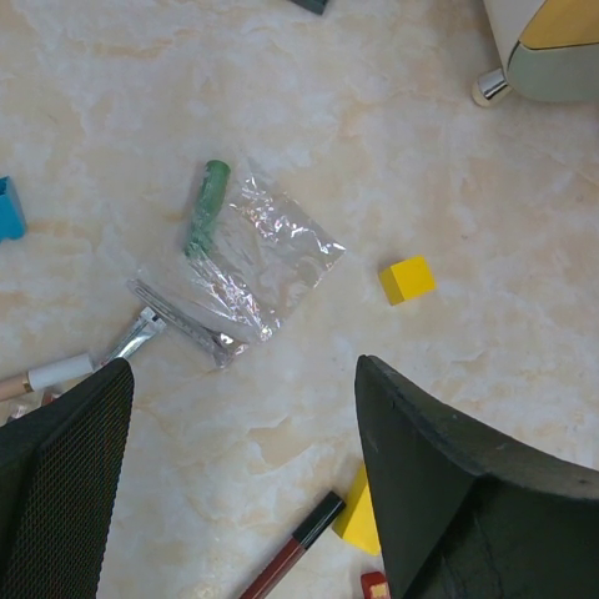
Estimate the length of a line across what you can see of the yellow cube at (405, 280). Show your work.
True size ≈ 3.3 cm
Edge pixels: (383, 289), (430, 270)
Apparent size = sqrt((430 - 383)^2 + (289 - 270)^2) = 51 px
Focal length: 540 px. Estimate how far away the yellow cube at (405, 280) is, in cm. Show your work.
Distance = focal length * true size / apparent size = 540 * 3.3 / 51 = 34.9 cm
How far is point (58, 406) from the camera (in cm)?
10.5
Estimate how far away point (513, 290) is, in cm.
39.1
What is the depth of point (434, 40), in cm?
42.2
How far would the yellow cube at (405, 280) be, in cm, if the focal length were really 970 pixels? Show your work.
Distance = focal length * true size / apparent size = 970 * 3.3 / 51 = 62.8 cm
